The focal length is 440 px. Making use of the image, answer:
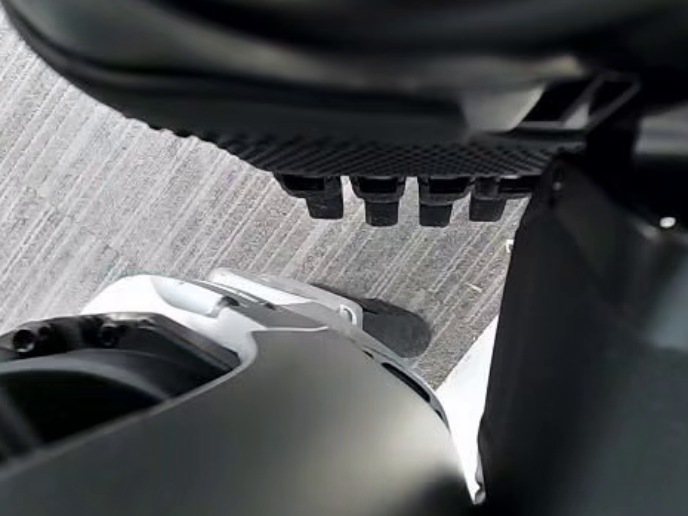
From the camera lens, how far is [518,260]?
0.214ft

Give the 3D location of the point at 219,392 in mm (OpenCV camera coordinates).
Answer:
(-18, 20, 66)

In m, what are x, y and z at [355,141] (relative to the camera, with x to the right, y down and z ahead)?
(0.002, -0.018, 0.068)

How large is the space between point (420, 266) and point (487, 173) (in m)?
0.501

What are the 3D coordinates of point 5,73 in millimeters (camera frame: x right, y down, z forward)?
(-417, -228, 625)

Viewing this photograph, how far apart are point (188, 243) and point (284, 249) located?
12.4 cm

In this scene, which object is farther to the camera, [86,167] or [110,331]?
[86,167]

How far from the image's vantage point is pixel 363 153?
79mm

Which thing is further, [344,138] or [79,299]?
[79,299]

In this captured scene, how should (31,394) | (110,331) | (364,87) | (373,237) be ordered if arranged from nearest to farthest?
(364,87)
(31,394)
(110,331)
(373,237)

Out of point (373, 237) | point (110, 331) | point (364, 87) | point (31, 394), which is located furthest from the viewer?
point (373, 237)

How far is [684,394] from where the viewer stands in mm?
39

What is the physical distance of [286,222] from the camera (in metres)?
0.594

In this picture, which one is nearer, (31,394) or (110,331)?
(31,394)

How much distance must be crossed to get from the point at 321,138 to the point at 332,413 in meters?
0.045

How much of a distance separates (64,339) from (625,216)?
4.29 inches

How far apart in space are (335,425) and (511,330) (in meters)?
0.033

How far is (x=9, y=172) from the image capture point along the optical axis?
0.630 meters

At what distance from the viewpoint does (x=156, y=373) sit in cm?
8.4

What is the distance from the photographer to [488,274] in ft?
1.859

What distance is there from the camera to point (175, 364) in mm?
89

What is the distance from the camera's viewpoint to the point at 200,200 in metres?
0.605

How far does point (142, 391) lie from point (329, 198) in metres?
0.071
